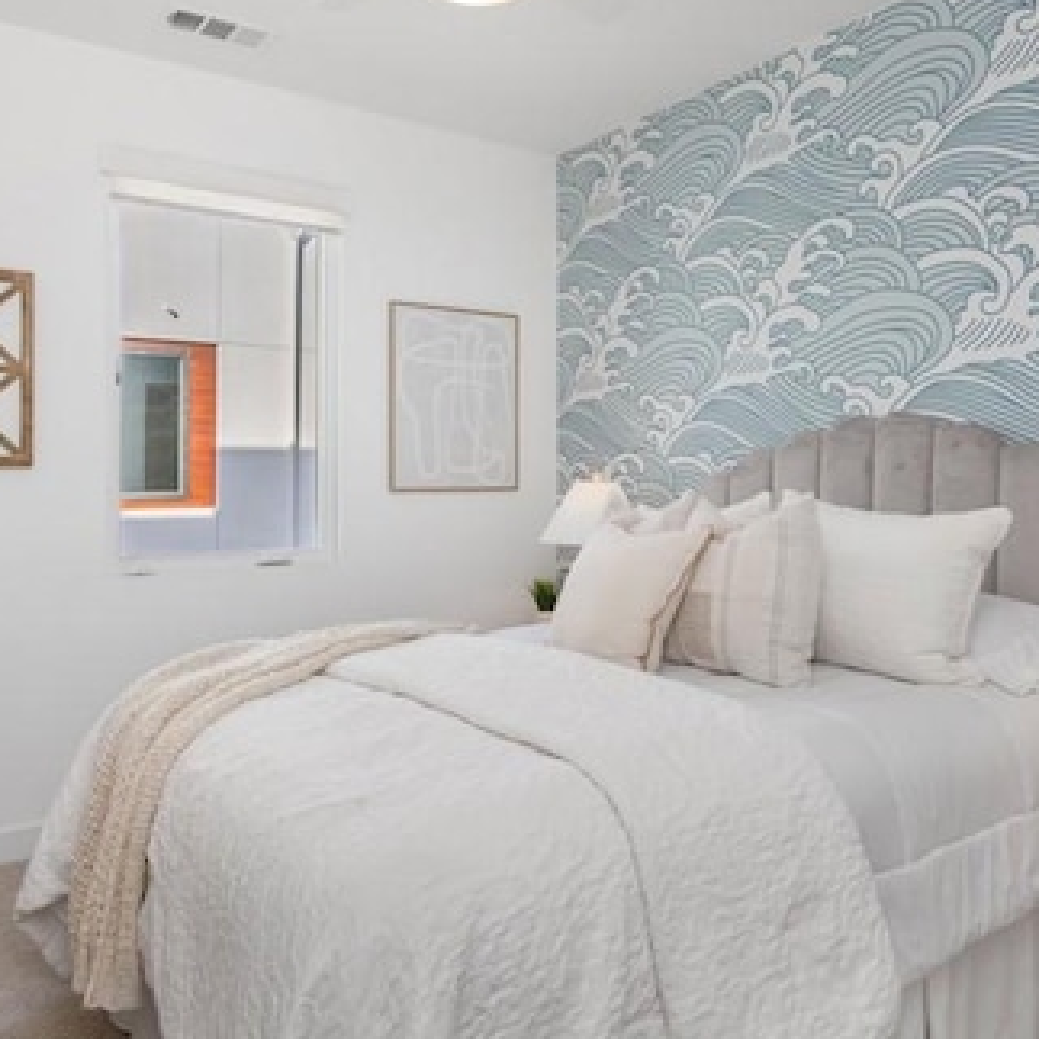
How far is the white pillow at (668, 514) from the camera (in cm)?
267.0
